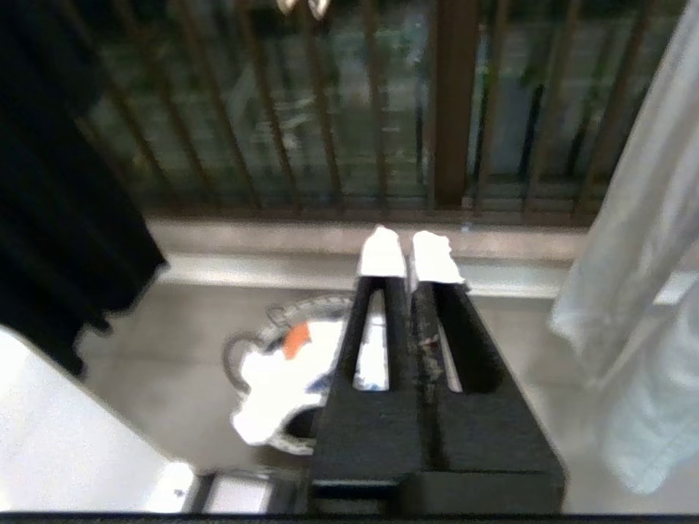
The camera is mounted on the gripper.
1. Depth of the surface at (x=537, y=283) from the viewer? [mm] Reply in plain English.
The surface at (x=537, y=283) lies at roughly 1361 mm from the camera.
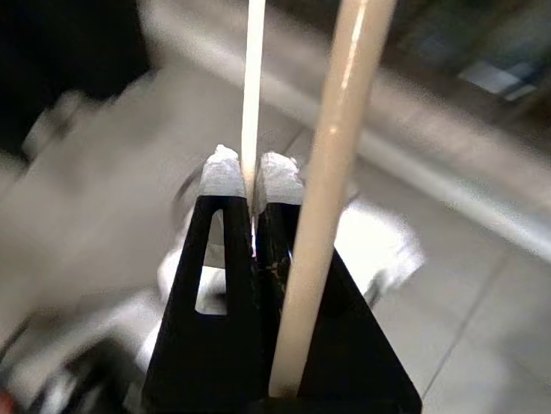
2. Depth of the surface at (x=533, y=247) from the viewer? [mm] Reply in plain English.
The surface at (x=533, y=247) lies at roughly 1222 mm from the camera.
